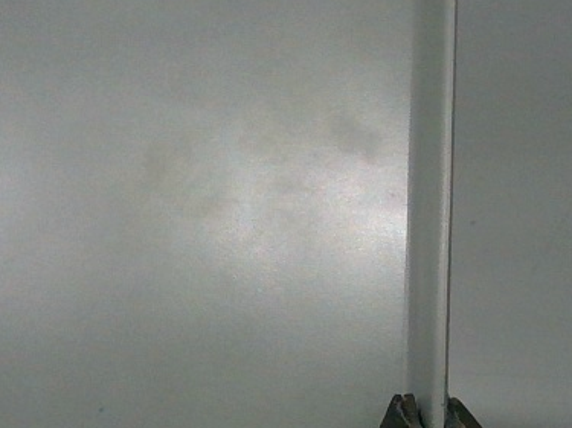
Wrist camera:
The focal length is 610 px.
<question>The silver tray at (141, 206) closer than 2 inches to the lens?</question>
<answer>no</answer>
<question>I'm checking: point (348, 143) further than 3 inches from the camera?</question>
<answer>yes</answer>
<question>For this image, determine the depth of point (25, 424). I need it in inches. Round it.</question>
<answer>From the viewpoint of this photo, point (25, 424) is 5 inches away.</answer>
<question>What's the z-distance of point (261, 64) from the camera? I need it in inches. Round it.</question>
<answer>In this image, the depth of point (261, 64) is roughly 5 inches.</answer>
<question>Of the two, point (41, 204) and point (266, 308), which one is farther back?</question>
<answer>From the camera's viewpoint, the farther of point (41, 204) and point (266, 308) is point (41, 204).</answer>
<question>Would you say point (310, 416) lies more than 2 inches from where the camera is?</question>
<answer>yes</answer>
